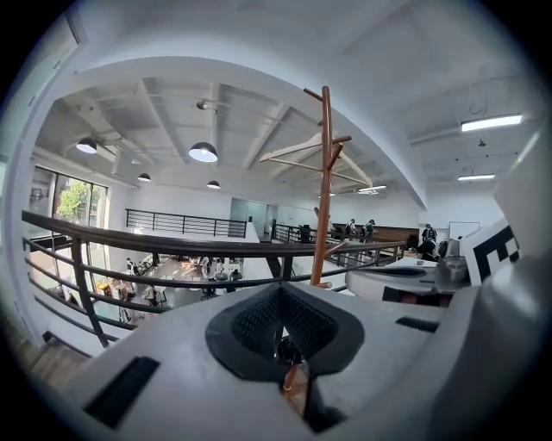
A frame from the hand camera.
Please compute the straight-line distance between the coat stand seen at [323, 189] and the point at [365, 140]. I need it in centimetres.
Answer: 158.8 centimetres
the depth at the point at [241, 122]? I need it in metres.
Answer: 3.290 metres
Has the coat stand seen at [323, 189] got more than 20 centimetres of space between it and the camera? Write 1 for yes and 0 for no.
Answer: 1
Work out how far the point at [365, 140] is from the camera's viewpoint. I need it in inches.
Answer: 51.7 inches
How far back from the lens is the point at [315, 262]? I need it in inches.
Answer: 16.4 inches
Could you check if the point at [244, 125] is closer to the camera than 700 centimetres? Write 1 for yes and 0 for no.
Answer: 1
